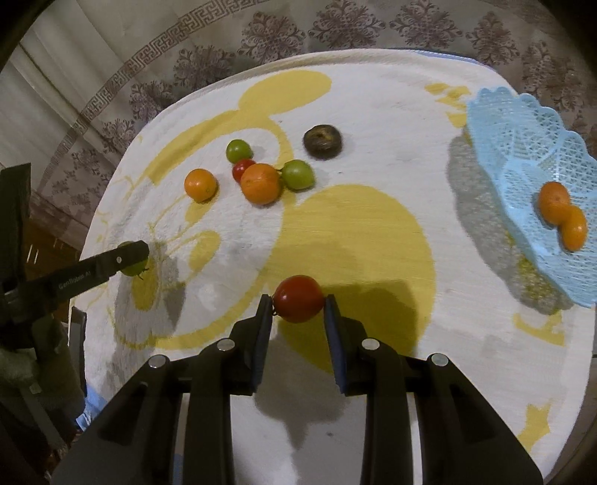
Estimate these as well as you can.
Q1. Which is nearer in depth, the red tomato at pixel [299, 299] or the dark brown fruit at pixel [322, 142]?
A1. the red tomato

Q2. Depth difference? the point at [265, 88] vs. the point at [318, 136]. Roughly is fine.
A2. about 10 centimeters

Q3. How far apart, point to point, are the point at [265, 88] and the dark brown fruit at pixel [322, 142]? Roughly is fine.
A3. about 20 centimeters

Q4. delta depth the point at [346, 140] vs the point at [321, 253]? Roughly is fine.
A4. about 3 centimeters

